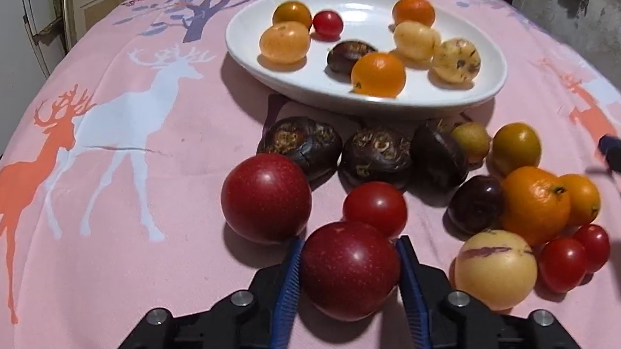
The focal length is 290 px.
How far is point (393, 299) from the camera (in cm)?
12.2
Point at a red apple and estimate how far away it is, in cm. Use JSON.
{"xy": [349, 269], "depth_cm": 9.3}
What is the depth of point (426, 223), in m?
0.150
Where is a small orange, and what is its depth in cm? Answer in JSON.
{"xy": [537, 201], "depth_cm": 12.6}
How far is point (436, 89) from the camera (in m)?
0.227
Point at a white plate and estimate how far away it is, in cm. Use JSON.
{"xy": [365, 9], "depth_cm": 32.0}
